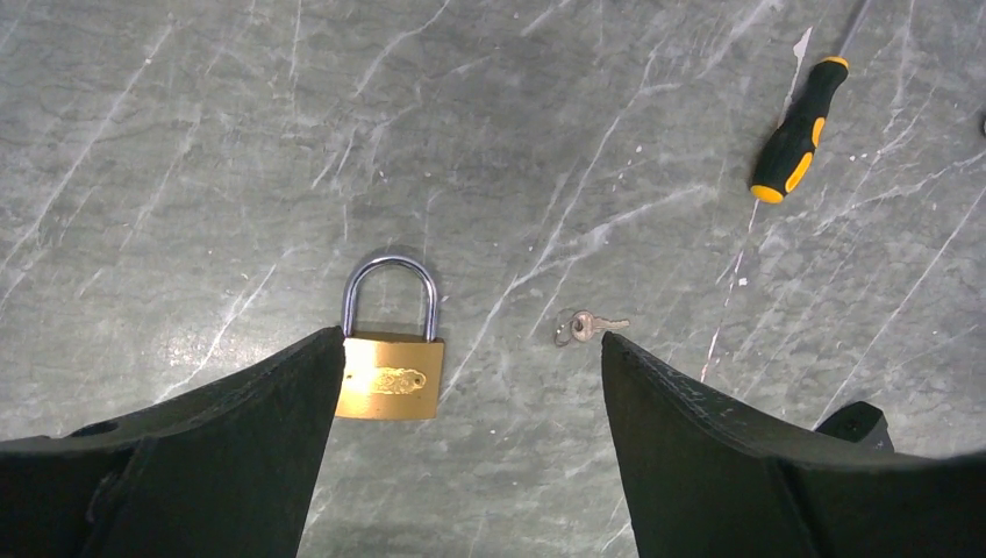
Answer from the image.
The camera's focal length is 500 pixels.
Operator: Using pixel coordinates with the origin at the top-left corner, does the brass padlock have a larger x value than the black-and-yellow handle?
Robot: No
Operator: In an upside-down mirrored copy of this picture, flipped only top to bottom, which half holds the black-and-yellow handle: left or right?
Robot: Right
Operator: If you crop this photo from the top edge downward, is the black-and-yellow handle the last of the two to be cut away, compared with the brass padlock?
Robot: No
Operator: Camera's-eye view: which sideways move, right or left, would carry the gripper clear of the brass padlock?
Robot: Right
